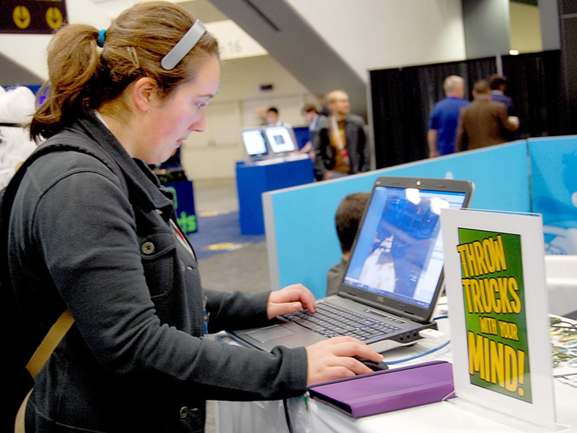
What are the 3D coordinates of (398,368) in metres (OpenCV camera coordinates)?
(0.18, 0.25, 1.09)

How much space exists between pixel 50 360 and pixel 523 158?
326cm

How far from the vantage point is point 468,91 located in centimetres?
704

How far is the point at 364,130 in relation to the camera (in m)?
6.35

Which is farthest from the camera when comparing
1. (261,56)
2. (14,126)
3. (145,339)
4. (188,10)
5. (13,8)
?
(261,56)

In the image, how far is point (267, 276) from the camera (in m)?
5.32

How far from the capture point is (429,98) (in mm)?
7047

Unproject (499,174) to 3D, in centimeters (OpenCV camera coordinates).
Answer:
(114, -23, 352)

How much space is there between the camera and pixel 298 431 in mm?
1124

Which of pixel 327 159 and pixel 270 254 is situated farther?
pixel 327 159

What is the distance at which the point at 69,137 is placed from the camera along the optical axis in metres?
1.01

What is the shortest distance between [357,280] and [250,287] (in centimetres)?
342

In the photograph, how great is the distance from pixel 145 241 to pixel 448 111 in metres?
5.80

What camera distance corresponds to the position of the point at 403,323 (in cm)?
127

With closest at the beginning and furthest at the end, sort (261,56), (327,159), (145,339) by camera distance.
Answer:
(145,339), (327,159), (261,56)

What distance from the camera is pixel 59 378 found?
39.8 inches

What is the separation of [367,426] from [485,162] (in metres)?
2.72

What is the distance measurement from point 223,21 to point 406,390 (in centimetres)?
1244

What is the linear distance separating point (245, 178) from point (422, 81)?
7.27ft

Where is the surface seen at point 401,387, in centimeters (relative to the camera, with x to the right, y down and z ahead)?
(17, 26, 99)

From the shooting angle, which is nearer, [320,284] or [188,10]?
[188,10]

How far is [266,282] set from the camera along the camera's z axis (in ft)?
16.6

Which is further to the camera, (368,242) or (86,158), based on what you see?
(368,242)
